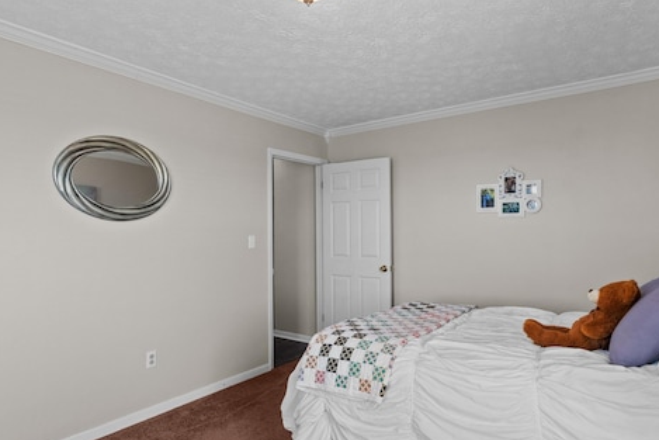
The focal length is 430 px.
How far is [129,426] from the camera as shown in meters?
2.87

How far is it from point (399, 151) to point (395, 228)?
0.78 metres

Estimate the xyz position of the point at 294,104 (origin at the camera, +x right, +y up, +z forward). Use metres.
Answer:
(-0.31, 1.01, 3.82)

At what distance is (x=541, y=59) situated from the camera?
9.55ft

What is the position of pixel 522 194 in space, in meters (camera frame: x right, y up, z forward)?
(1.63, 0.21, 3.63)

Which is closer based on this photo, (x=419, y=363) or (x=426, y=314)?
(x=419, y=363)

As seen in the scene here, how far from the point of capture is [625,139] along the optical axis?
323cm

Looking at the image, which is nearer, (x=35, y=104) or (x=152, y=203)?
(x=35, y=104)

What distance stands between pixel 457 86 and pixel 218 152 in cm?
200

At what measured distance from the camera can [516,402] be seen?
1.68 metres

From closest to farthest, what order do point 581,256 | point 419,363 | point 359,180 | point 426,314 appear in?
point 419,363, point 426,314, point 581,256, point 359,180

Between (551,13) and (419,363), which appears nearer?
(419,363)

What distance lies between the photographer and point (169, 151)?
3.22 meters

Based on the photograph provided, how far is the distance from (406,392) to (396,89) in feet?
7.88

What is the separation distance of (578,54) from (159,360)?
357 centimetres

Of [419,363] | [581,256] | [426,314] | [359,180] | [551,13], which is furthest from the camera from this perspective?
[359,180]

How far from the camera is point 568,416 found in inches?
61.9

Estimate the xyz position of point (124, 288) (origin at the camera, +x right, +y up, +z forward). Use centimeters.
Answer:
(-142, -48, 292)

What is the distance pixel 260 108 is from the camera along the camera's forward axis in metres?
3.90

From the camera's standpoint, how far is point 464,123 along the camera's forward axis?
395 centimetres

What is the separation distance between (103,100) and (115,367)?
5.87ft

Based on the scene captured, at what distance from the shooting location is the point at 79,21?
7.76ft

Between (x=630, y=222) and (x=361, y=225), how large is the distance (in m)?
2.27
